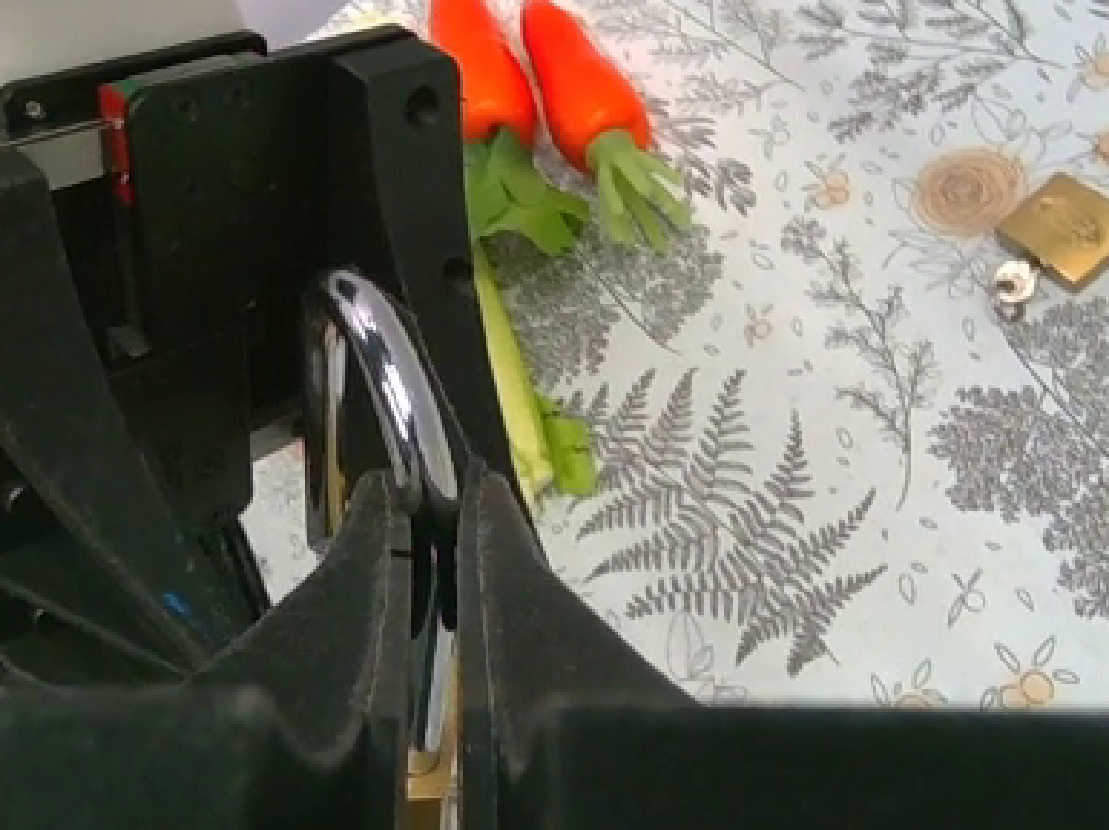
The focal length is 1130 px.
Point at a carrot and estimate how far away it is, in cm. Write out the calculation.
Location: (596, 110)
Edge pixels: (554, 142), (642, 99)
Size in the image = √((642 − 554)² + (142 − 99)²) = 98 px
Actual size ≈ 4.3 cm
Distance from the camera = focal length × actual size ÷ size in the image = 1130 × 4.3 ÷ 98 = 49.6 cm
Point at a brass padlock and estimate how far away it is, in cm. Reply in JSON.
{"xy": [1067, 236], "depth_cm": 39.3}
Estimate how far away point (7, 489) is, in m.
0.189
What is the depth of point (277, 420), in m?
0.236
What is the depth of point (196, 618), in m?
0.172
